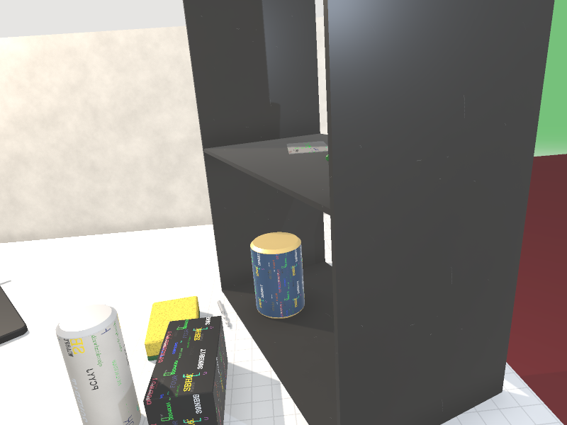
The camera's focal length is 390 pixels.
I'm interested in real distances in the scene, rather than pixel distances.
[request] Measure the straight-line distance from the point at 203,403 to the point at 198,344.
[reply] Around 7.4 cm.
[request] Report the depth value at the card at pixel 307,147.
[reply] Around 52.1 cm.
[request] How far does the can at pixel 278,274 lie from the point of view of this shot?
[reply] Around 53.9 cm.
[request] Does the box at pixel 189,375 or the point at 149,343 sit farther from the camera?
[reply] The point at 149,343.
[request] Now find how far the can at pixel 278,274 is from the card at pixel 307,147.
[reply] Around 17.8 cm.
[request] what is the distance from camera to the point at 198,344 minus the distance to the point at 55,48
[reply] Around -42.7 cm.
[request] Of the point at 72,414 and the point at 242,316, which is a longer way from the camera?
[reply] The point at 242,316.
